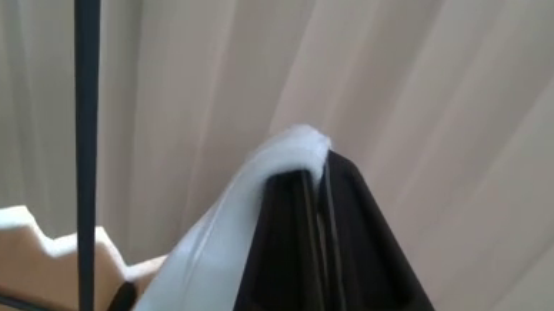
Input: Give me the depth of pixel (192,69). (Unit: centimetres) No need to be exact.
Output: Roughly 78 cm.
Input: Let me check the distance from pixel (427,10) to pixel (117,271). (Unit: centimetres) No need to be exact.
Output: That's roughly 83 cm.
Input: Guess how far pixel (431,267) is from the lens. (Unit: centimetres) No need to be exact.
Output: 89 cm.
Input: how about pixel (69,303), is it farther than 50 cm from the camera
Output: yes
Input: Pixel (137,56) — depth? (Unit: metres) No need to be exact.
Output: 0.75 m or so.
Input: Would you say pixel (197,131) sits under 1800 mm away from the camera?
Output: yes
